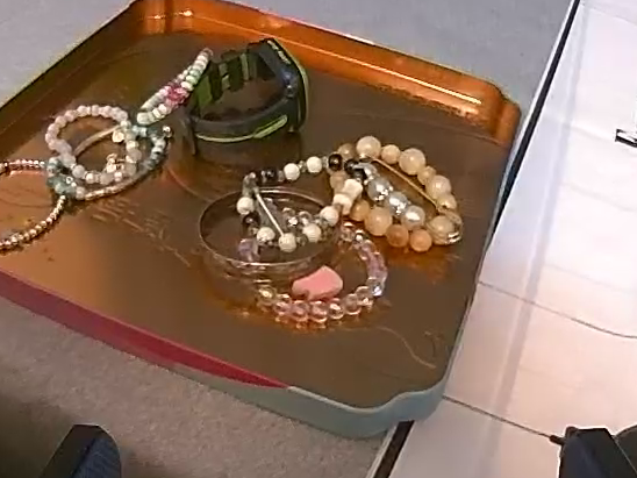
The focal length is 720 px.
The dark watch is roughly 6.3 cm across.
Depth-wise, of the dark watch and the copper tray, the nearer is the copper tray.
